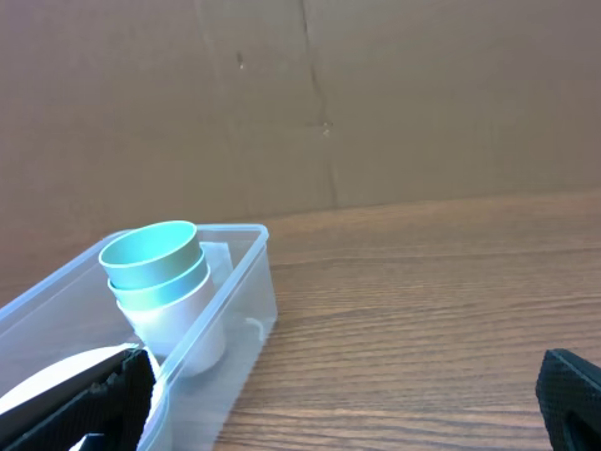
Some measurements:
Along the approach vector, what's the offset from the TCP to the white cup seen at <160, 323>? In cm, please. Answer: Approx. 18.2 cm.
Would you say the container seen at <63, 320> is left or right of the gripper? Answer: Left.
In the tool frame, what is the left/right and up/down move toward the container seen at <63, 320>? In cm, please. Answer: Left: 24.9 cm, down: 15.7 cm.
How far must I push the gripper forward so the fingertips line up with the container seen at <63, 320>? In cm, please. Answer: Approx. 21.8 cm.
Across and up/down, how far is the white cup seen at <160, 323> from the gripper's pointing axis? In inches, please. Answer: Left: 5.5 in, down: 5.2 in.
